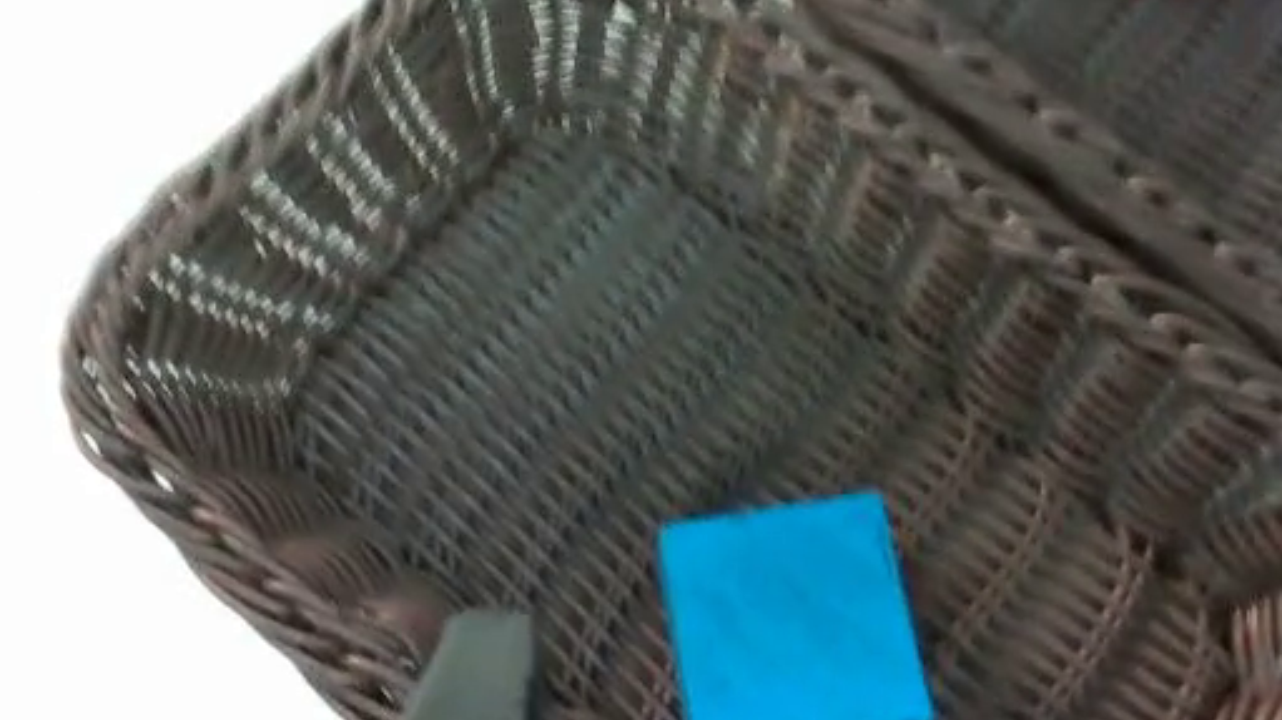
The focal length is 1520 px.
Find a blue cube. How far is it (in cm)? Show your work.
Pixel: (799, 656)
Edges: (675, 654), (908, 615)
Span in pixels = sqrt((908 - 675)**2 + (654 - 615)**2) = 236 px
Physical span ~ 5.0 cm
Depth = focal length * physical span / span in pixels = 1520 * 5.0 / 236 = 32.2 cm
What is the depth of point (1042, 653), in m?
0.37
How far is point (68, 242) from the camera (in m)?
0.44
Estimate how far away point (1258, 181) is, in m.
0.41
